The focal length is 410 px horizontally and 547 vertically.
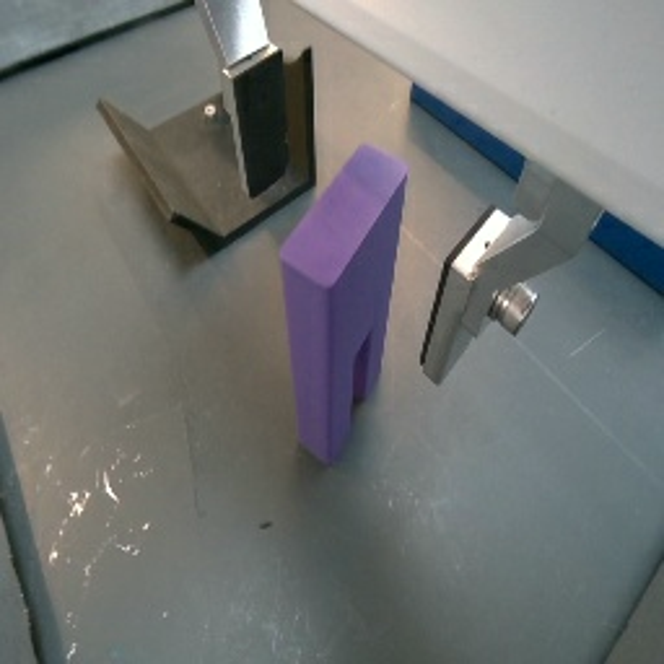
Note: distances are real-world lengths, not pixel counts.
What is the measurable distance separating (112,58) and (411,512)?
0.410m

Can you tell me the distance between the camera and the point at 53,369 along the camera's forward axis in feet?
0.744

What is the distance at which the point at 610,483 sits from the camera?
19.3 cm

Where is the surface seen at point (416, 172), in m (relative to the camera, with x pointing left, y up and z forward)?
(-0.068, 0.089, 0.301)

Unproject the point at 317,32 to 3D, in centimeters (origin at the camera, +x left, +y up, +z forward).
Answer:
(0.7, 22.5, 40.2)

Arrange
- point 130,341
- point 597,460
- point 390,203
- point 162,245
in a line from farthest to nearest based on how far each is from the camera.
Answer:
1. point 162,245
2. point 130,341
3. point 597,460
4. point 390,203

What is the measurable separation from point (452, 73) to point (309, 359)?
0.300 feet

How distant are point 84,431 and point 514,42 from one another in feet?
0.738

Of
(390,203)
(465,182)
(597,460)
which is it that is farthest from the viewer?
(465,182)

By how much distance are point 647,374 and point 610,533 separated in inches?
3.09

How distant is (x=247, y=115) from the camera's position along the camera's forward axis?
0.504ft

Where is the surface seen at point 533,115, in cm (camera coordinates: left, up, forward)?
(-3.4, 2.6, 6.5)

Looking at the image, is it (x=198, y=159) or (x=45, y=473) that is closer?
(x=45, y=473)

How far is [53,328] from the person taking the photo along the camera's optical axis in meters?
0.240

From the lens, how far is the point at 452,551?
180 mm

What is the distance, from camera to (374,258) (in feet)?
0.471

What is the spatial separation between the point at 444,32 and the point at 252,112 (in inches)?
3.93

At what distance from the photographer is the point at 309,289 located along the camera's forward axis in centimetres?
12.4

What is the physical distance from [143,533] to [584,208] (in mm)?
193

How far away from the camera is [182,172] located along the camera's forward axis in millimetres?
294

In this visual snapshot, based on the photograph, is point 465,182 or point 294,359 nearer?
point 294,359

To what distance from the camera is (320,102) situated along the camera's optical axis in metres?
0.345

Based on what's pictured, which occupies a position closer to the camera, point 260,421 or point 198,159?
point 260,421
